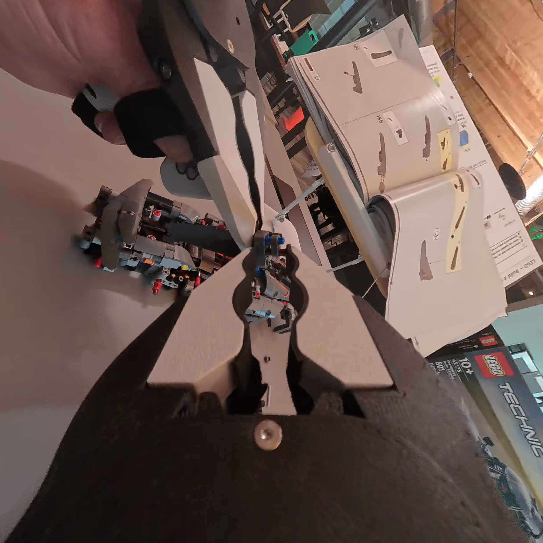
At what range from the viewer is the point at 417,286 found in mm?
344

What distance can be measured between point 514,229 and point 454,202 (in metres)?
0.181

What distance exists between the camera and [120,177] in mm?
262

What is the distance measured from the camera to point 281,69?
7.719ft

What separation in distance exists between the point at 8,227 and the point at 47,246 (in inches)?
0.94

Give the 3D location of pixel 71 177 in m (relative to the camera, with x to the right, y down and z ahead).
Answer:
(-0.187, -0.088, 0.221)

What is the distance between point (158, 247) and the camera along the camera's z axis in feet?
0.688

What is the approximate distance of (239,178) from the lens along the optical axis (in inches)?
5.30

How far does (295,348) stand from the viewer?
7.3 cm

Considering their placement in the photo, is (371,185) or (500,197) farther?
(500,197)

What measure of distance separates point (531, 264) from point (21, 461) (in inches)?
26.30

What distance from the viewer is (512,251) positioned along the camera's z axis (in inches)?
15.95

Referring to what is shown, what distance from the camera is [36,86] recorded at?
14.0 centimetres

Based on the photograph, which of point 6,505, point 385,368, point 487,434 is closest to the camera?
point 385,368

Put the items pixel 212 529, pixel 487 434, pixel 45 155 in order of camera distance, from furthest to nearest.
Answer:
pixel 487 434 → pixel 45 155 → pixel 212 529

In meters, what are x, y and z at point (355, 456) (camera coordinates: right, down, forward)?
(0.017, 0.036, 0.047)

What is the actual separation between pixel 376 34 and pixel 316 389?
21.22 inches

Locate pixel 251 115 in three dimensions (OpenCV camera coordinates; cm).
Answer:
(-1.3, -10.1, 15.4)

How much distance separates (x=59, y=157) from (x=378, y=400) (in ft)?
1.013

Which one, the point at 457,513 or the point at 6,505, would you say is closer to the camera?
the point at 457,513

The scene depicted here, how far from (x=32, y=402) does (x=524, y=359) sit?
5.310 meters

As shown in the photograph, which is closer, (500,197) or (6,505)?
(6,505)

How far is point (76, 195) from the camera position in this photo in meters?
0.218
